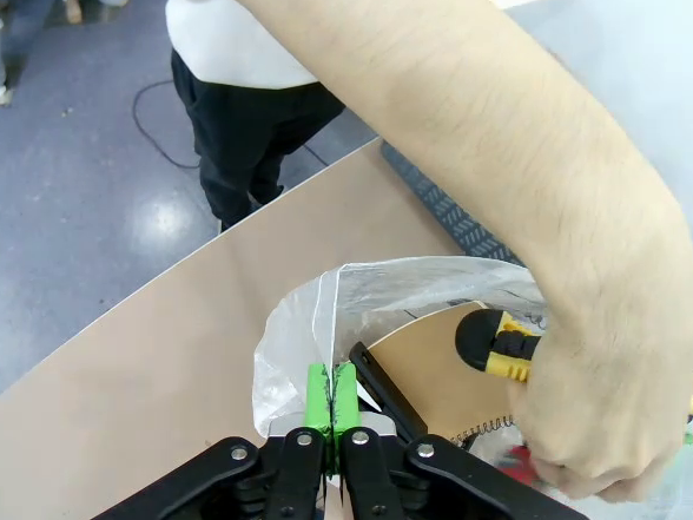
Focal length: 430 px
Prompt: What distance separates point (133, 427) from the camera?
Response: 14.2in

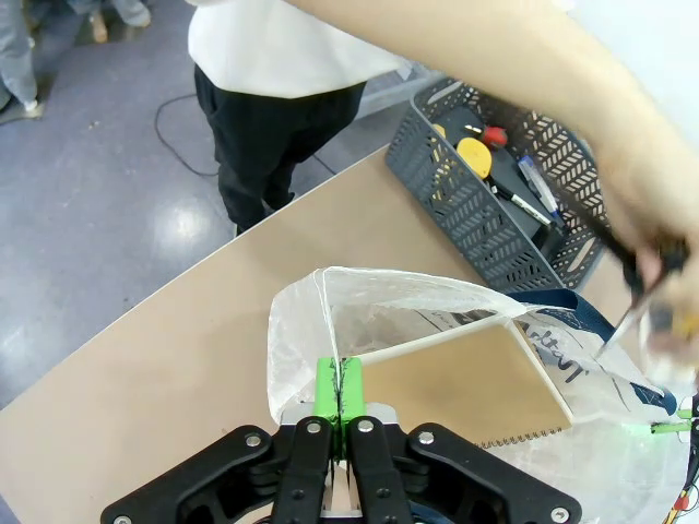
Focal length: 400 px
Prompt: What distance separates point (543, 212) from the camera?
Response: 22.7in

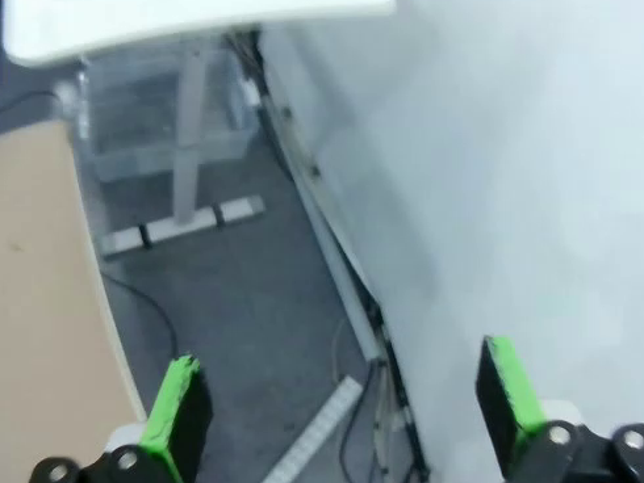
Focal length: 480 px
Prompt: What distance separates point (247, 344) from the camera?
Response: 46.6in

